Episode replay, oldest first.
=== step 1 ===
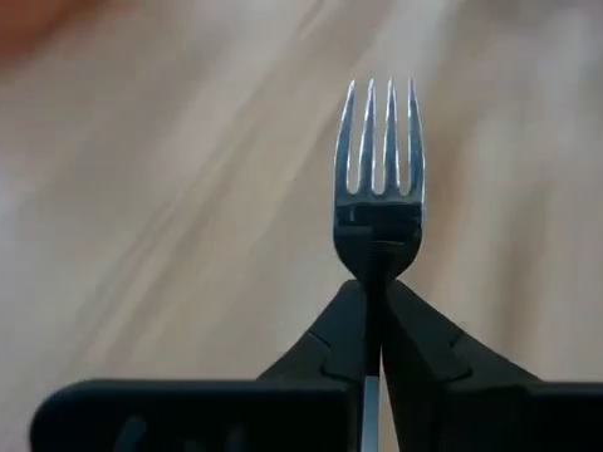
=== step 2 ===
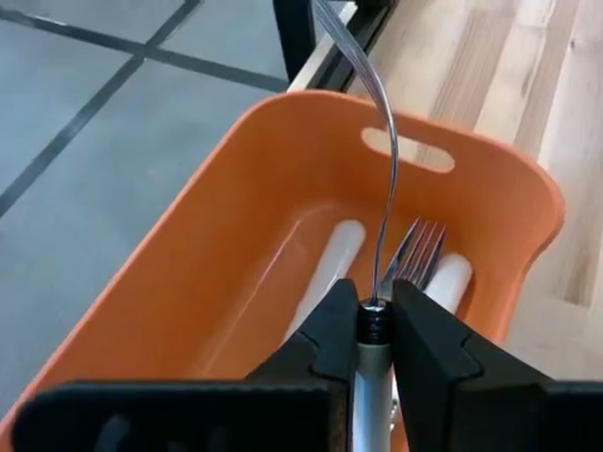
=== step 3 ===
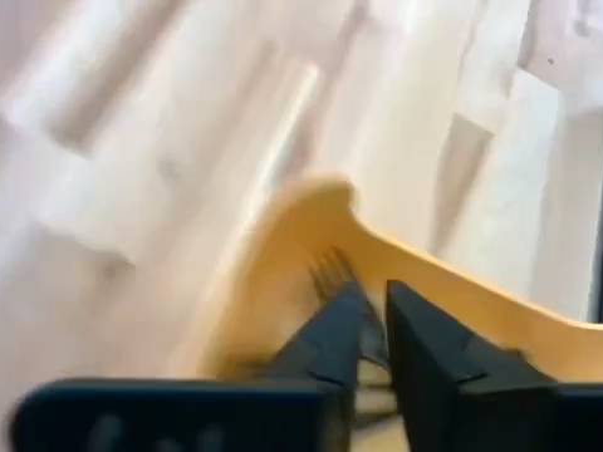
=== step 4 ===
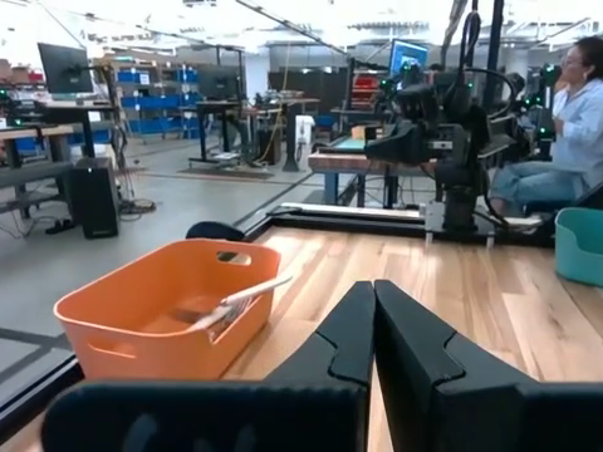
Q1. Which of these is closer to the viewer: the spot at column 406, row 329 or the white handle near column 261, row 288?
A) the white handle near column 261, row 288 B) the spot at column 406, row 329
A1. B

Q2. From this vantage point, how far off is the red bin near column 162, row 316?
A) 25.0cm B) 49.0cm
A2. B

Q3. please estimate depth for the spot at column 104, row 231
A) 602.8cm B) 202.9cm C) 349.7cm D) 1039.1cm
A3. C

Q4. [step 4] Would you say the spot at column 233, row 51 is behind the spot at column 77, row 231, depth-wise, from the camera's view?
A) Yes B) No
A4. A

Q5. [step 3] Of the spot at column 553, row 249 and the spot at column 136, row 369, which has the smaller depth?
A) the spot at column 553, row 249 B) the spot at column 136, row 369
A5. B

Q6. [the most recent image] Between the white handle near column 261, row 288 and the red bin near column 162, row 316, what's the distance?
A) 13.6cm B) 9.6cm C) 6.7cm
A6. A

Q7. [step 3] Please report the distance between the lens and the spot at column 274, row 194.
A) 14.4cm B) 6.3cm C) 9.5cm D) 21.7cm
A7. D

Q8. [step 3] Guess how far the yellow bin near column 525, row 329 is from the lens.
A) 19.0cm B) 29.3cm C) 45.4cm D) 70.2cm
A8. A

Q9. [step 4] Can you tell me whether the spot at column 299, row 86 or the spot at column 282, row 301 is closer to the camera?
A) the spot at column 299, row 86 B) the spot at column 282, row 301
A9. B

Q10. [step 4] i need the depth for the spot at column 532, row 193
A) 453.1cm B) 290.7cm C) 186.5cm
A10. C

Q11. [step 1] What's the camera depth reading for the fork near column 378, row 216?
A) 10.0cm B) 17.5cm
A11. A

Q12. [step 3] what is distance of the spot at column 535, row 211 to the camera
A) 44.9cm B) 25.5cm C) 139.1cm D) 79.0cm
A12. B

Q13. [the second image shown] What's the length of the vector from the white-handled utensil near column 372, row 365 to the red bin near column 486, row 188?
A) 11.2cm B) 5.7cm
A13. A

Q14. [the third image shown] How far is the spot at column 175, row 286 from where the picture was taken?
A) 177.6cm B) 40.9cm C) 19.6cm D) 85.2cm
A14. C

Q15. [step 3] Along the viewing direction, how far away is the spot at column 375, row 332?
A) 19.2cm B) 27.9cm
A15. A

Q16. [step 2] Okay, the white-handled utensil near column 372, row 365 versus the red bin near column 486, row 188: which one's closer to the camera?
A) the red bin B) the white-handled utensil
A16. B

